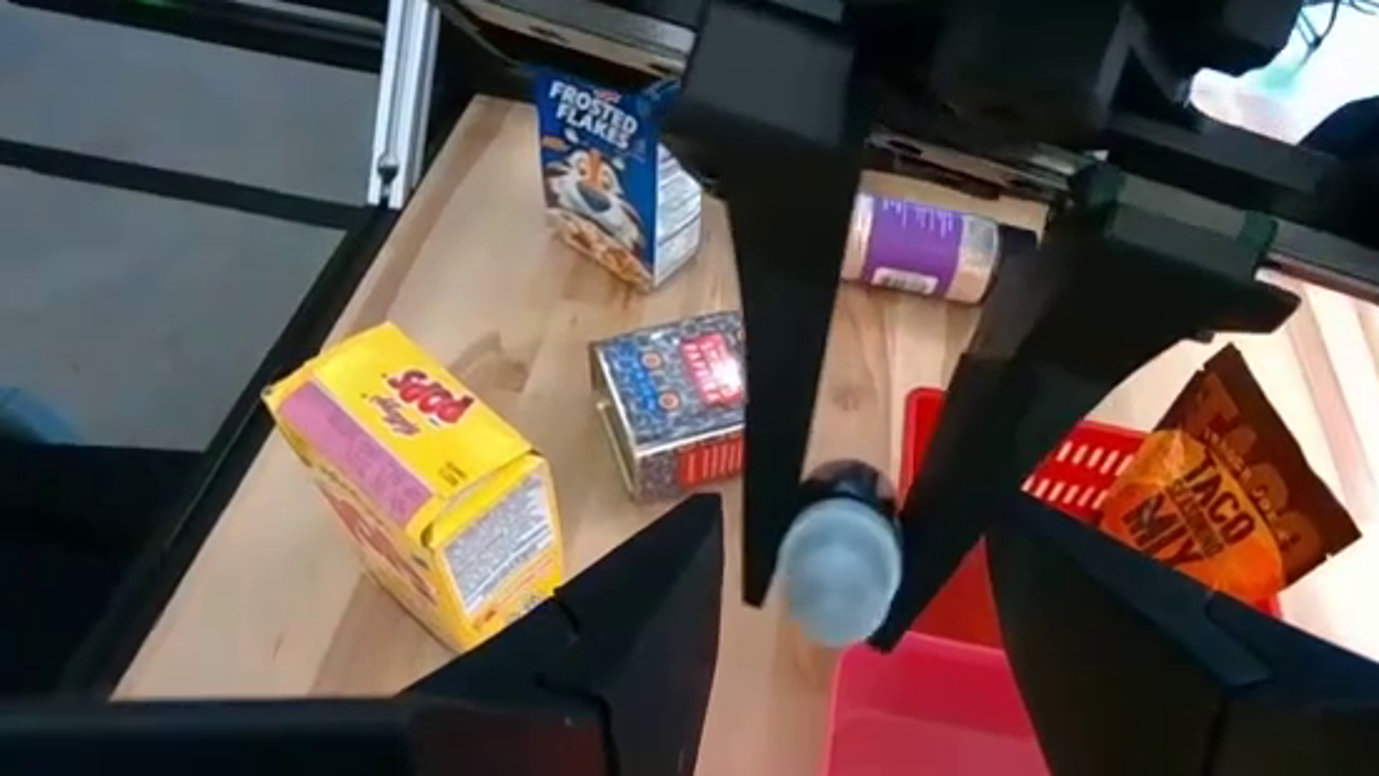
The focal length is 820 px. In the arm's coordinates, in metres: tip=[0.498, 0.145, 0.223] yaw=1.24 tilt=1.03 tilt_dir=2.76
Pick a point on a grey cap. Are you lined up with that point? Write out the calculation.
Grey cap: at (839, 559)
Going straight down, the gripper lands at: (871, 551)
Error right in the image ~ -0.005 m
Error up in the image ~ -0.002 m
Image right, in the arm's axes = (cos(yaw), sin(yaw)) = (cos(1.24), sin(1.24)) = (0.325, 0.946)
Image up, in the arm's axes = (-sin(yaw), cos(yaw)) = (-0.946, 0.325)
Move = error right * image right + error up * image up = -0.005 * (0.325, 0.946) + (-0.002) * (-0.946, 0.325) = (0.000, -0.005) m
Goal = tip + move = (0.498, 0.145) + (0.000, -0.005) = (0.498, 0.140) m
Distance to move = sqrt(0.000**2 + (-0.005)**2) = 0.005 m
Lined up (within 0.02 m)? 0.005 < 0.02, so yes
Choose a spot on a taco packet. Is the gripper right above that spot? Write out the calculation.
Taco packet: at (1227, 514)
Going straight down, the gripper lands at: (871, 551)
Error right in the image ~ 0.165 m
Error up in the image ~ 0.102 m
Image right, in the arm's axes = (cos(yaw), sin(yaw)) = (cos(1.24), sin(1.24)) = (0.325, 0.946)
Image up, in the arm's axes = (-sin(yaw), cos(yaw)) = (-0.946, 0.325)
Move = error right * image right + error up * image up = 0.165 * (0.325, 0.946) + 0.102 * (-0.946, 0.325) = (-0.043, 0.189) m
Goal = tip + move = (0.498, 0.145) + (-0.043, 0.189) = (0.455, 0.334) m
Distance to move = sqrt((-0.043)**2 + 0.189**2) = 0.194 m
Lined up (within 0.02 m)? 0.194 >= 0.02, so no
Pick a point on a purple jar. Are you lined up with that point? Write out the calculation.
Purple jar: at (914, 239)
Going straight down, the gripper lands at: (871, 551)
Error right in the image ~ 0.065 m
Error up in the image ~ 0.277 m
Image right, in the arm's axes = (cos(yaw), sin(yaw)) = (cos(1.24), sin(1.24)) = (0.325, 0.946)
Image up, in the arm's axes = (-sin(yaw), cos(yaw)) = (-0.946, 0.325)
Move = error right * image right + error up * image up = 0.065 * (0.325, 0.946) + 0.277 * (-0.946, 0.325) = (-0.241, 0.152) m
Goal = tip + move = (0.498, 0.145) + (-0.241, 0.152) = (0.257, 0.297) m
Distance to move = sqrt((-0.241)**2 + 0.152**2) = 0.285 m
Lined up (within 0.02 m)? 0.285 >= 0.02, so no
